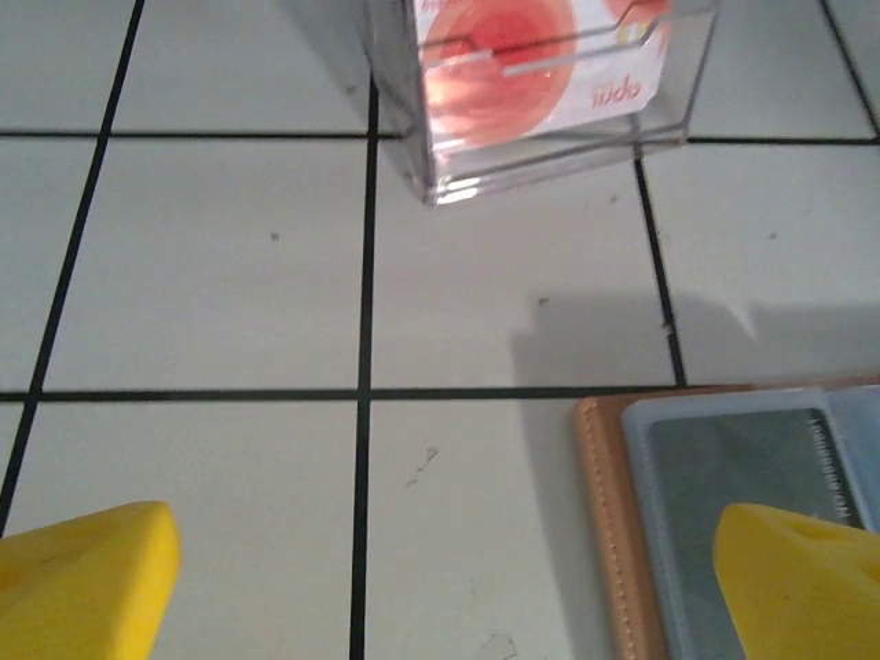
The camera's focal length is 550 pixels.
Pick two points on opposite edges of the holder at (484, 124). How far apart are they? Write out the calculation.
Actual span ≈ 12.4 cm
Edge pixels: (382, 102), (693, 102)
Apparent span = 693 − 382 = 311 px
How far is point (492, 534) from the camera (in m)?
0.15
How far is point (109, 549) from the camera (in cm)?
7.6
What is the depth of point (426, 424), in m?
0.16
